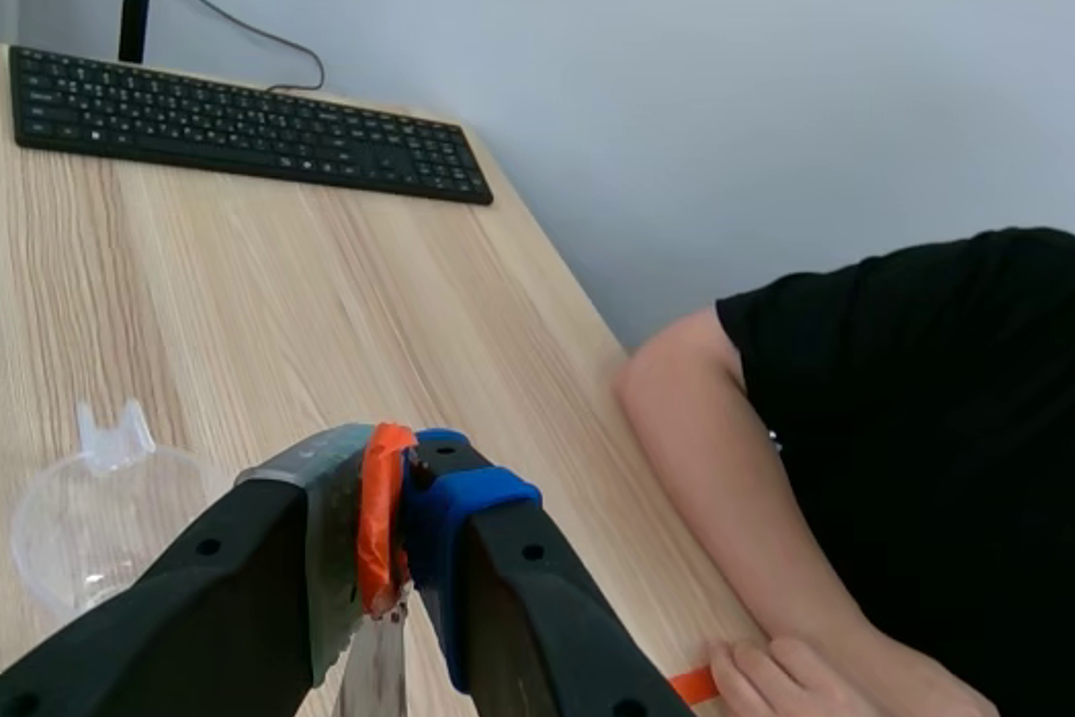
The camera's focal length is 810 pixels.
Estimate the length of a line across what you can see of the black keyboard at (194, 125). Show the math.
Actual span ≈ 40.6 cm
Edge pixels: (12, 95), (479, 172)
Span in pixels = √((479 − 12)² + (172 − 95)²) = 473 px
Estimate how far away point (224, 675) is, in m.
0.09
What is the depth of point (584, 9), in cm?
76.8
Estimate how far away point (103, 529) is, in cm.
39.4
